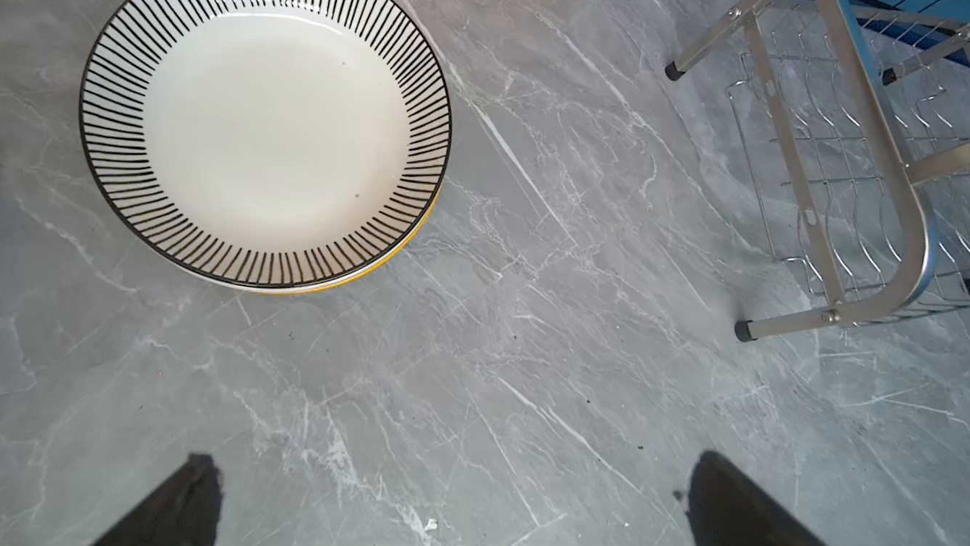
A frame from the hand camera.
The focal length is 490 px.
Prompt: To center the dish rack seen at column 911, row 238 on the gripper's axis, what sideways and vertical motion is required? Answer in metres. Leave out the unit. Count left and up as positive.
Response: (-0.264, -0.056)

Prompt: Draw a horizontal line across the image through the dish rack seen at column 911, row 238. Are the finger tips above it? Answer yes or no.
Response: No

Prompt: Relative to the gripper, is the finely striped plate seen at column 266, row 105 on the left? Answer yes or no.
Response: Yes

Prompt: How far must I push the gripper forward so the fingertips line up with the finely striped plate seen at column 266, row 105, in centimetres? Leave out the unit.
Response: 26.2

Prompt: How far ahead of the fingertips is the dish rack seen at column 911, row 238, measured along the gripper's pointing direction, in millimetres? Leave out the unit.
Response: 182

